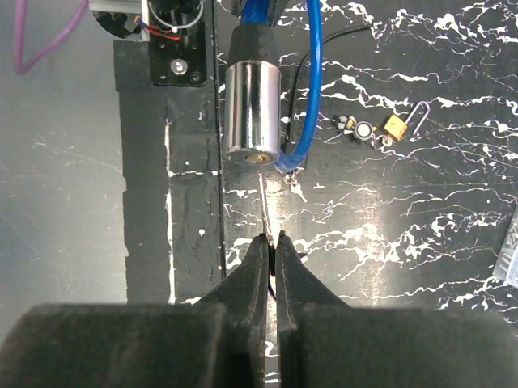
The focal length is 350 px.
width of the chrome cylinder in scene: 1 in
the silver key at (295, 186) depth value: 19 in
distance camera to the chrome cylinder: 6 in
